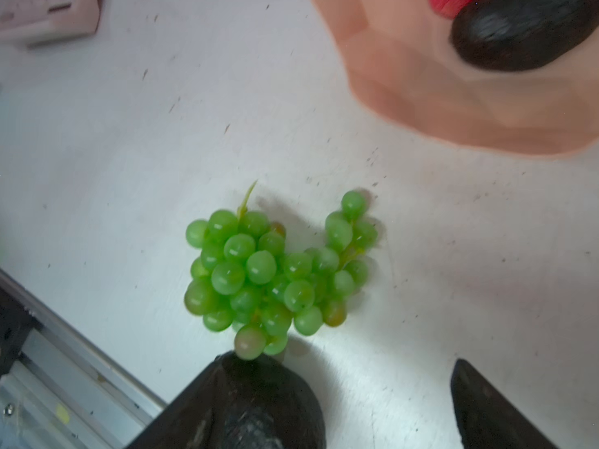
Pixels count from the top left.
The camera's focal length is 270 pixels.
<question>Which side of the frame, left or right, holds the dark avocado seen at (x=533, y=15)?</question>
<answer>right</answer>
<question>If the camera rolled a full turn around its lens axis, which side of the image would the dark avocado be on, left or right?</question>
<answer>right</answer>
